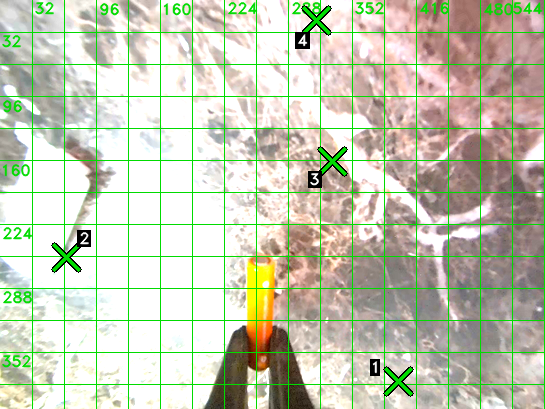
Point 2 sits 10.4 cm from the camera.
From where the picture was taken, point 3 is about 9.8 cm away.
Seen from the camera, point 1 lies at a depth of 12.2 cm.
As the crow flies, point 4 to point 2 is 14.7 cm.
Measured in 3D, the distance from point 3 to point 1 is 11.3 cm.
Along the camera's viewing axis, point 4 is 8.8 cm out.
